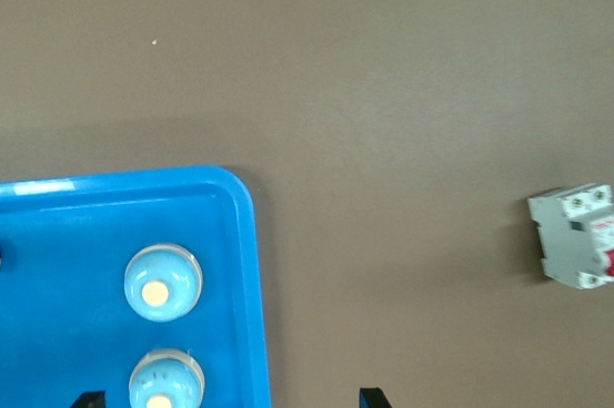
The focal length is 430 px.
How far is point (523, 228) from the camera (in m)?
0.371
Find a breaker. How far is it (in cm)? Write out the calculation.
Pixel: (573, 217)
Endpoints: (568, 189), (584, 289)
Size in the image = √((584 - 568)² + (289 - 189)²) = 101 px
Actual size ≈ 8.0 cm
Depth = focal length × actual size / size in the image = 430 × 8.0 / 101 = 34.1 cm
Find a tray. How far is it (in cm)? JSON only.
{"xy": [3, 347], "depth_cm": 37.5}
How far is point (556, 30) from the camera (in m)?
0.348
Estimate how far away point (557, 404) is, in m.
0.397
